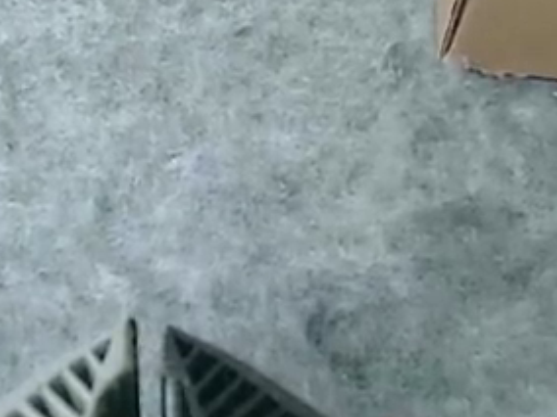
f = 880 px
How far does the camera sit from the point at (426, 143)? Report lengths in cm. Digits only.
18.5

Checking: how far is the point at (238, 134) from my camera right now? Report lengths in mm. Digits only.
183

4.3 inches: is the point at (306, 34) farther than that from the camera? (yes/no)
Yes.

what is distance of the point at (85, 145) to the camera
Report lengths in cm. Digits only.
18.0

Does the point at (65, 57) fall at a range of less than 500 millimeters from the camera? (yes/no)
Yes.

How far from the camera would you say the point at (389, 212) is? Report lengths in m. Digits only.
0.178

